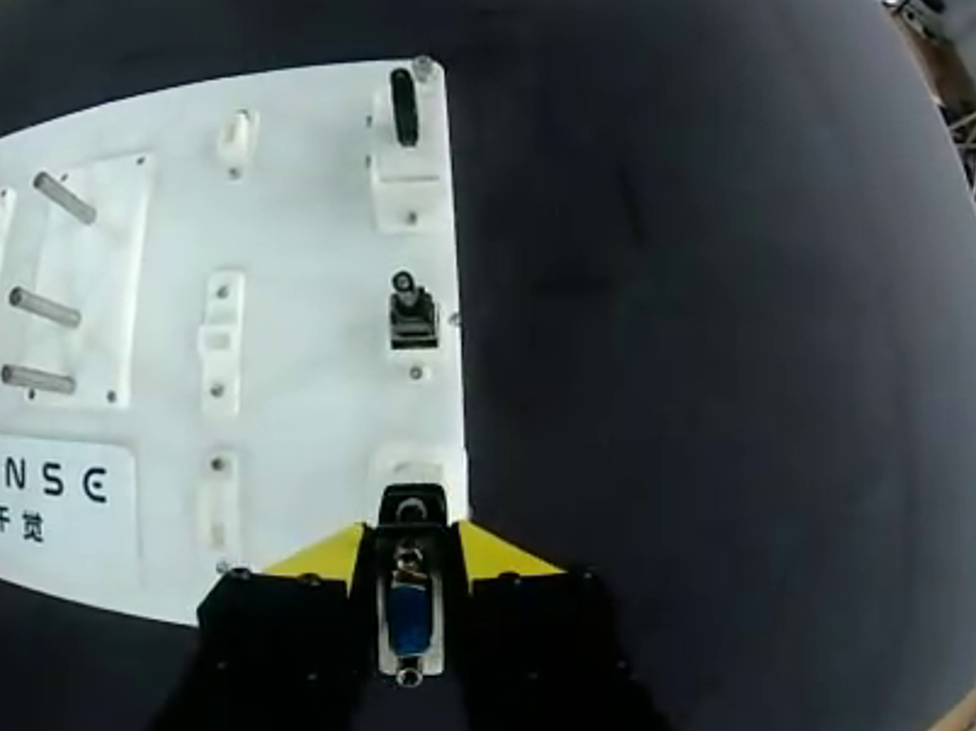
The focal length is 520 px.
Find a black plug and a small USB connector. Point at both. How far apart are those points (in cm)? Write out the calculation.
Black plug: at (416, 314), depth: about 17.5 cm
Small USB connector: at (406, 605), depth: about 8.6 cm
Offset in the image plane: about 5.8 cm
Depth offset = 17.5 - 8.6 = 8.9 cm
Total distance = sqrt(offset in the image plane^2 + depth offset^2) = sqrt(5.8^2 + 8.9^2) = 10.6 cm
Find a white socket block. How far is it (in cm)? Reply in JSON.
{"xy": [416, 462], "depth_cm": 18.8}
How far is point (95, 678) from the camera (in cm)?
17.0
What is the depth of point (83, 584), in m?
0.173
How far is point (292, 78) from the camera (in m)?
0.219
